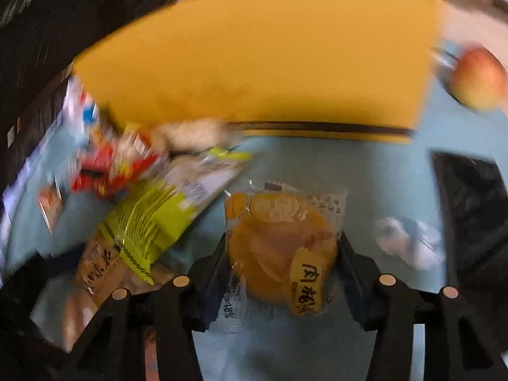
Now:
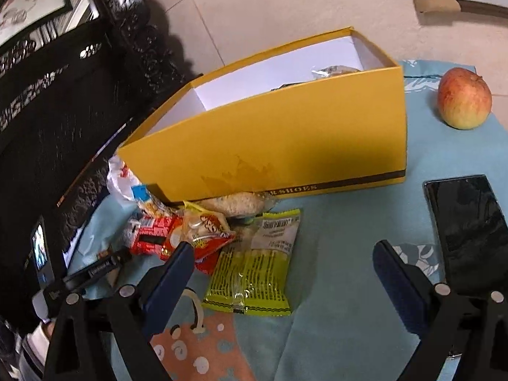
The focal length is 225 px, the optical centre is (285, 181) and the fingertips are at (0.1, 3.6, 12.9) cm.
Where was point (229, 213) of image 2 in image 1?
[182, 144]
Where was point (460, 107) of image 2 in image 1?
[478, 84]
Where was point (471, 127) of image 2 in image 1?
[481, 109]
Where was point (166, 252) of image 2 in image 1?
[102, 190]
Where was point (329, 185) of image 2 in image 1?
[319, 126]
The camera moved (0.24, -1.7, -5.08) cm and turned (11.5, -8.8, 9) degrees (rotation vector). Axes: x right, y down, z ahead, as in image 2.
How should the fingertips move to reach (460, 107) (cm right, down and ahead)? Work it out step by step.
Match in image 1: (478, 84)
Lens distortion: too large to triangulate
Depth by eye ~ 18.8 cm
Right of the camera ~ 20.1 cm
Down from the camera ~ -8.5 cm
From the fingertips = (right, down, depth) - fingertips = (20.1, -8.5, 18.8) - (0.1, 3.6, 12.9) = (20.0, -12.1, 5.9) cm
Would the fingertips close on that exact spot? no
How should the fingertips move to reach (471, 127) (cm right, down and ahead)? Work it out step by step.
Match in image 1: (481, 109)
Lens distortion: too large to triangulate
Depth by eye ~ 20.2 cm
Right of the camera ~ 23.3 cm
Down from the camera ~ -6.7 cm
From the fingertips = (right, down, depth) - fingertips = (23.3, -6.7, 20.2) - (0.1, 3.6, 12.9) = (23.2, -10.3, 7.3) cm
Would the fingertips close on that exact spot? no
